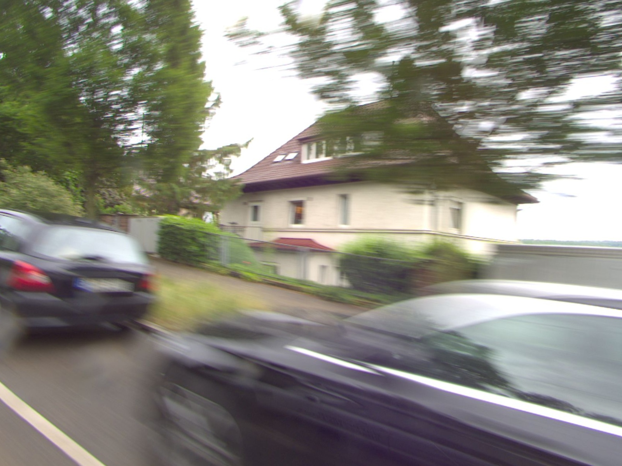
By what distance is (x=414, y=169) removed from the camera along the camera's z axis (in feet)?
16.8

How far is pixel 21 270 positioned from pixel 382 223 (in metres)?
11.6

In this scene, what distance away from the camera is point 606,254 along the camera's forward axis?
18.1 ft

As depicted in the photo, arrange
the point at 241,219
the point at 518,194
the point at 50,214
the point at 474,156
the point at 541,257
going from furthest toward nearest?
the point at 241,219, the point at 50,214, the point at 541,257, the point at 518,194, the point at 474,156

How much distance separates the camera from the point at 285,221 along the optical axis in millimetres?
18173

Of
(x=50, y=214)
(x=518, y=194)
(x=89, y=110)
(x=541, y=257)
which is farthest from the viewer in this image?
(x=50, y=214)

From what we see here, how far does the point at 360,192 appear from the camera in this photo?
15003 millimetres

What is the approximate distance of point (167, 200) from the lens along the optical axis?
18.8 metres

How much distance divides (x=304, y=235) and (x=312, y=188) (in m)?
2.00

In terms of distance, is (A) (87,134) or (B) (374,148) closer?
(B) (374,148)

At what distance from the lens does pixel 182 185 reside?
17052 millimetres

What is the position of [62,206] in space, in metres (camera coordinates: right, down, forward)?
(-7.35, -0.76, 11.65)

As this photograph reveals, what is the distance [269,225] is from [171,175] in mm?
9665

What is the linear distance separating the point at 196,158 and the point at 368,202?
773 cm

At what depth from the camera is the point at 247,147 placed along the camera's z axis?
59.1 feet

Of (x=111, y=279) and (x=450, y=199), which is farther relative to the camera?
(x=111, y=279)

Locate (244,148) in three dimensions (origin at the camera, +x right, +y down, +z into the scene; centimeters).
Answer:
(-306, -377, 1801)

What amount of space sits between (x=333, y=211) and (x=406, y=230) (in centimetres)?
363

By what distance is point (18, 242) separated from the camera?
4.23 meters

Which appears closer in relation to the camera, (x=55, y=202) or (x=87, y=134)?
(x=87, y=134)

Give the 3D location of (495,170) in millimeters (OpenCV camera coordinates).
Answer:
(2314, -755, 4768)

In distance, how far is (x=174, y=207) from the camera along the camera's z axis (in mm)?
18136

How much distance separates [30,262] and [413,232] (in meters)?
11.1
